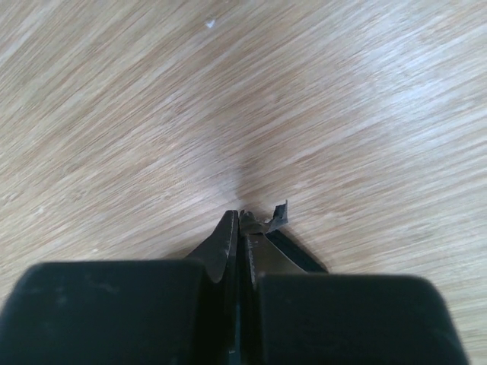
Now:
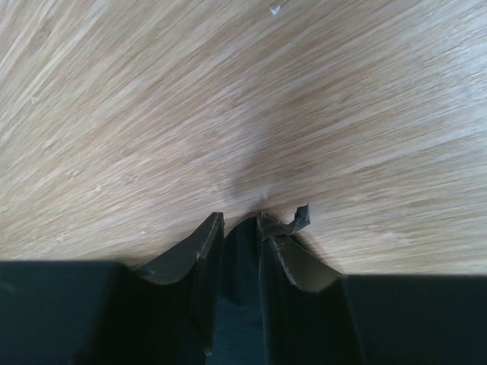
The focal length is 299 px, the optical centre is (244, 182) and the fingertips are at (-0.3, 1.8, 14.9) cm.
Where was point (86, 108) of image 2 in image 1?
[22, 126]
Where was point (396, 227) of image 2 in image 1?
[334, 207]
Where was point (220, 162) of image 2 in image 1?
[171, 167]
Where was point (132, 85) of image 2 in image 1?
[74, 99]
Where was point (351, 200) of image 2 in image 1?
[294, 188]
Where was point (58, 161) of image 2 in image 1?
out of view
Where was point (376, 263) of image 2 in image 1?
[322, 242]
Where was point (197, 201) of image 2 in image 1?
[151, 209]
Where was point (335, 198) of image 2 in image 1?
[280, 188]
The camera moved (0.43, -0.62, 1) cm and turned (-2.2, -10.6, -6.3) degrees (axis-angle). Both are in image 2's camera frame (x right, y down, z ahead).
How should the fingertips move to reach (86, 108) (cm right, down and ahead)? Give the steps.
Match in image 1: (22, 126)
Lens distortion: small
Without the rotation = (22, 126) rotated by (2.2, 10.6, 6.3) degrees = (104, 102)
Shift in x = 104 - 86 = 18 px
Pixels from centre = 104 - 244 = -140 px
Depth = (focal length · move right - pixels from centre · move ahead) / shift = (299 · 0.43 - (-140) · 1) / 18 = (128.57 - (-140)) / 18 = 268.57 / 18 = 14.9 cm
Right of the camera = (x - centre x) · depth / focal length = (86 - 244) · 14.9 / 299 = -7.9 cm
Down from the camera = (y - centre y) · depth / focal length = (108 - 182) · 14.9 / 299 = -3.7 cm
Offset = (right, down, depth) - fingertips = (-7.9, -3.7, 14.9) - (-0.3, 1.8, 14.9) = (-7.6, -5.5, 0.0) cm
Between the fingers? no
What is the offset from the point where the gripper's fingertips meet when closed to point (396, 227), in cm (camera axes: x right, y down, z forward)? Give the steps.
Match in image 1: (334, 207)
Lens distortion: small
Without the rotation = (334, 207) rotated by (2.2, 10.6, 6.3) degrees = (395, 211)
Shift in y = 211 - 227 = -16 px
Pixels from centre = 211 - 182 = 29 px
Depth = (focal length · move down - pixels from centre · move ahead) / shift = (299 · (-0.62) - 29 · 1) / (-16) = (-185.38 - 29) / (-16) = -214.38 / (-16) = 13.4 cm
Right of the camera = (x - centre x) · depth / focal length = (396 - 244) · 13.4 / 299 = 6.8 cm
Down from the camera = (y - centre y) · depth / focal length = (227 - 182) · 13.4 / 299 = 2.0 cm
Offset = (right, down, depth) - fingertips = (6.8, 2.0, 13.4) - (-0.3, 1.8, 14.9) = (7.1, 0.2, -1.5) cm
Between the fingers? no
